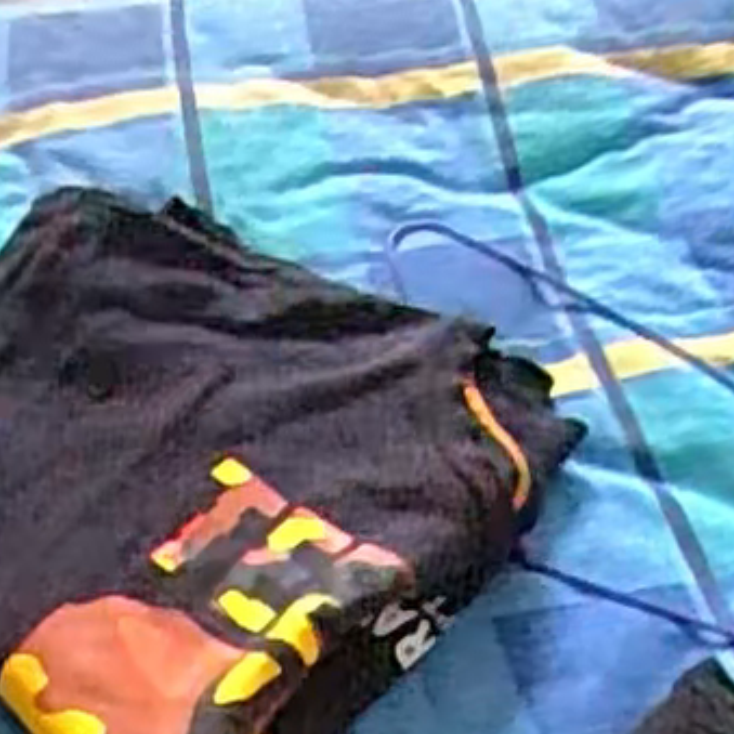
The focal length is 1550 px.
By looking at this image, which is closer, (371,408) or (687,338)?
(371,408)

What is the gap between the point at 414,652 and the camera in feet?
2.29

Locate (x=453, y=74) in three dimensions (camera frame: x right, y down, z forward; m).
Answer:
(0.055, -0.186, 1.001)

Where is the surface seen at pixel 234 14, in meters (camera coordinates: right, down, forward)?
(-0.084, -0.223, 0.992)

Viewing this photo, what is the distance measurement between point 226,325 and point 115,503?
12.2 centimetres

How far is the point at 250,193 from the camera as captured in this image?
89.4 cm

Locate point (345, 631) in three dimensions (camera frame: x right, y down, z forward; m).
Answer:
(-0.009, 0.116, 0.674)

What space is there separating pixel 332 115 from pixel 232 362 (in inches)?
9.80

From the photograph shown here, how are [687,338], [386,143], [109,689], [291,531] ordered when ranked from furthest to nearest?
1. [386,143]
2. [687,338]
3. [291,531]
4. [109,689]

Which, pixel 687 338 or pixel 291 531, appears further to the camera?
pixel 687 338

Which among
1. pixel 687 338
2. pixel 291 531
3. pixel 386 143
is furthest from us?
pixel 386 143

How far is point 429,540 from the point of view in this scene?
692 mm

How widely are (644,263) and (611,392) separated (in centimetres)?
11.6

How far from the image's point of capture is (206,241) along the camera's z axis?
0.81 metres

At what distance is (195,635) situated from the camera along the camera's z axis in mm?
647

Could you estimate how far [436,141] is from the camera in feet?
3.13

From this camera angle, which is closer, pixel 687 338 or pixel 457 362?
pixel 457 362

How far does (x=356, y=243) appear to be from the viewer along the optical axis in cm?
89.0

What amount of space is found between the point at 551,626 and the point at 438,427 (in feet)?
0.35

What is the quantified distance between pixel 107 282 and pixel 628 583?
293mm

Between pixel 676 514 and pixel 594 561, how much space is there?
0.06m

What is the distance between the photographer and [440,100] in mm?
989

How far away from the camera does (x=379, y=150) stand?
3.111 ft
